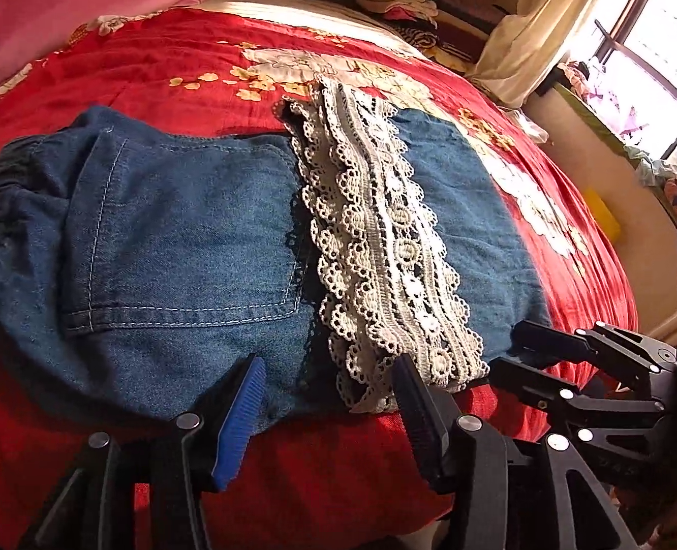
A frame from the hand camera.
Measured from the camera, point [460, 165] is 23.4 cm away.
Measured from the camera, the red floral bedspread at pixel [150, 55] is 22.6 cm away.
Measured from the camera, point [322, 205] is 14.8 cm away.
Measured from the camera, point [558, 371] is 19.3 cm away.
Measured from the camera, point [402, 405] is 9.8 cm away.
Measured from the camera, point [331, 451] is 12.0 cm away.
